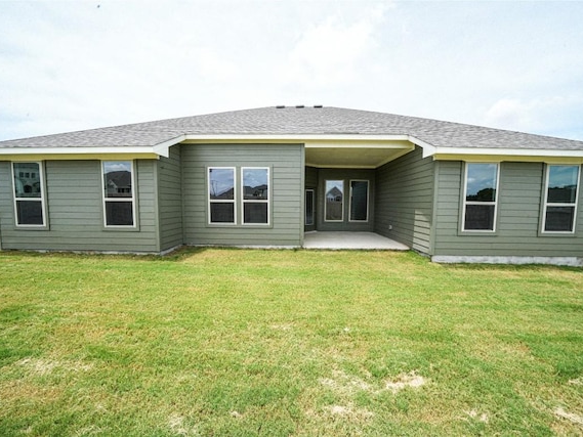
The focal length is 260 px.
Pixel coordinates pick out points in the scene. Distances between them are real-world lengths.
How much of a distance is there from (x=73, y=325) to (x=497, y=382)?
4411 mm

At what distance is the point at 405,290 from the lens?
4.31 metres

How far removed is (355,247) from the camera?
771 centimetres

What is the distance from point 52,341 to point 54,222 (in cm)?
569

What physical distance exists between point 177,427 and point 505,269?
686 centimetres

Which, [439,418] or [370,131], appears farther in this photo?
[370,131]

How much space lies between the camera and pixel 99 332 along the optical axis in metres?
2.95

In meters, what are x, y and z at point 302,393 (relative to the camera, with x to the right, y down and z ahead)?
(0.09, 1.36, 1.99)

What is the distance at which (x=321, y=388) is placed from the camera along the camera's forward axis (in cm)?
205

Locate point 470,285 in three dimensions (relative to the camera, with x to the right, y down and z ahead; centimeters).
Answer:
(330, 122, 461)

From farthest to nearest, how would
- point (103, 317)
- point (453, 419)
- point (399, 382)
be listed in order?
1. point (103, 317)
2. point (399, 382)
3. point (453, 419)

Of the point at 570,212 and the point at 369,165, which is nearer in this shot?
the point at 570,212

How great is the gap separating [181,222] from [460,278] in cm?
718

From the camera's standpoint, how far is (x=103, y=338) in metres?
2.82

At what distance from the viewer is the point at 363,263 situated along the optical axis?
6009 mm

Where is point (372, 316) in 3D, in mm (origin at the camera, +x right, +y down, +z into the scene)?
(1065, 1289, 3330)

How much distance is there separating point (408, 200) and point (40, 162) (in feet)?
33.3

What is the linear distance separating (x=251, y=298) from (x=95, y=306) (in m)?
2.12

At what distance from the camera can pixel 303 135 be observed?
6.95m

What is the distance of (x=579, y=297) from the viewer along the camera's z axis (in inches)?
162

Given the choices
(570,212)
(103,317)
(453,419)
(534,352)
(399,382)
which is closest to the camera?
(453,419)

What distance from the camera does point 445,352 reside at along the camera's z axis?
2.54 meters

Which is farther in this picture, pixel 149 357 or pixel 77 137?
pixel 77 137
